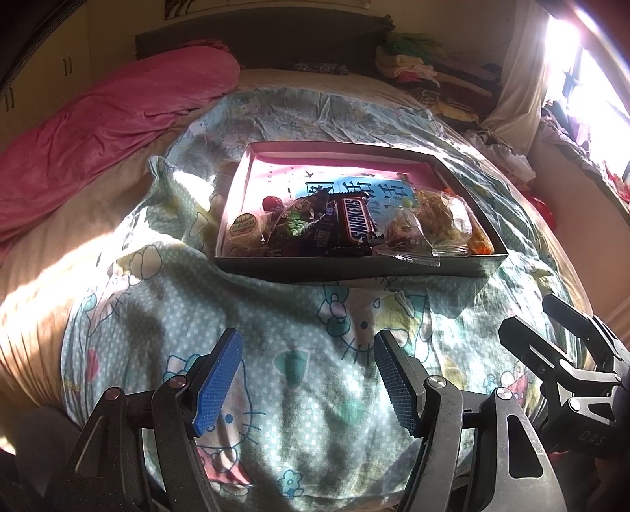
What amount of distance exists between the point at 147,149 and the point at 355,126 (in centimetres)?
48.8

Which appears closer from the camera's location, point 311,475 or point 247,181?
point 311,475

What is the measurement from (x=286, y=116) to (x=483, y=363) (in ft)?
1.86

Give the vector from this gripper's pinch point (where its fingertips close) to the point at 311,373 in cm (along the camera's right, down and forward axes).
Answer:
(0.1, 4.0, 3.5)

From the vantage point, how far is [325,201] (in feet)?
0.70

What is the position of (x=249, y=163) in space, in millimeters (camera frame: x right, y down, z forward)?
(-85, -150, 313)

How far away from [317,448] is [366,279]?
0.475ft

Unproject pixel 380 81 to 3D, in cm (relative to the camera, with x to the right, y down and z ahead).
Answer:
(47.0, -126.7, 122.8)

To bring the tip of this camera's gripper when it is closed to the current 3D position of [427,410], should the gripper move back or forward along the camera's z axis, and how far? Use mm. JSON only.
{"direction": "back", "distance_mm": 68}

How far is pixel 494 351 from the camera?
0.590 feet

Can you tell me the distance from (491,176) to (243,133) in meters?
0.53

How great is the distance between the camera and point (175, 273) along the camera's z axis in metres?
0.19

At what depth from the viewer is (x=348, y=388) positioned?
0.524 ft

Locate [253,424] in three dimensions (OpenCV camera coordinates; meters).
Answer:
(-0.039, 0.107, 0.141)

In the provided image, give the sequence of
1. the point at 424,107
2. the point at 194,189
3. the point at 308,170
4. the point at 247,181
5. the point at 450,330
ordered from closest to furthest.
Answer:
the point at 450,330
the point at 194,189
the point at 247,181
the point at 308,170
the point at 424,107

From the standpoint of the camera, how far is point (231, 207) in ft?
0.77

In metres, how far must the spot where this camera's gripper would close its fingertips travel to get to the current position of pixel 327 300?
0.07

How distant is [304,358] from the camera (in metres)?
0.17

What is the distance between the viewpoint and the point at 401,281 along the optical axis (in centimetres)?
21.4

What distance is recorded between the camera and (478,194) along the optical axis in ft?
1.08

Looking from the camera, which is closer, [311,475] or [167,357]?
[311,475]

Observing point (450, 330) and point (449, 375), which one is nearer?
point (449, 375)

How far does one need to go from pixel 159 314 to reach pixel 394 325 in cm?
19.2

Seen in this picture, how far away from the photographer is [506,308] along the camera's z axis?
0.20 m

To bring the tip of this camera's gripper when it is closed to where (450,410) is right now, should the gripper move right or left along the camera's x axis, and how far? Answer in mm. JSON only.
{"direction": "right", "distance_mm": 44}

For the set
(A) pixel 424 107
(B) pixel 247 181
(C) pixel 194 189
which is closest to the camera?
(C) pixel 194 189
